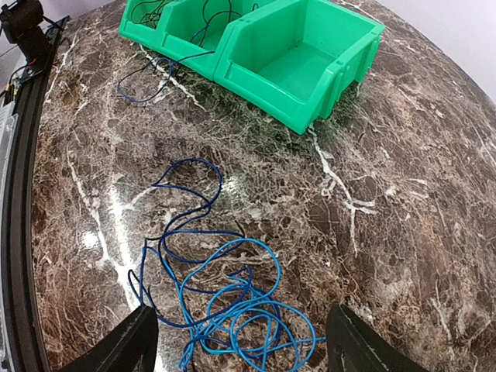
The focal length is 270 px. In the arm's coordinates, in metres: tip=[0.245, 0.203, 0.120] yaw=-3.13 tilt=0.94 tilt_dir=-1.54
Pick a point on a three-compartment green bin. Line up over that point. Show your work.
Three-compartment green bin: at (287, 54)
Spot straight below the gripper: (246, 319)
Gap right in the picture ≈ 0.060 m
Gap up in the picture ≈ 0.319 m
Picture right, in the arm's axes = (cos(yaw), sin(yaw)) = (cos(-3.13), sin(-3.13)) = (-1.000, -0.012)
Picture up, in the arm's axes = (-sin(yaw), cos(yaw)) = (0.012, -1.000)
Move = gap right × picture right + gap up × picture up = 0.060 × (-1.000, -0.012) + 0.319 × (0.012, -1.000) = (-0.056, -0.320) m
Goal = tip + move = (0.245, 0.203) + (-0.056, -0.320) = (0.189, -0.117) m
Distance to move = √((-0.056)² + (-0.320)²) = 0.325 m
Lined up before the move (within 0.02 m)? 0.325 ≥ 0.02, so no
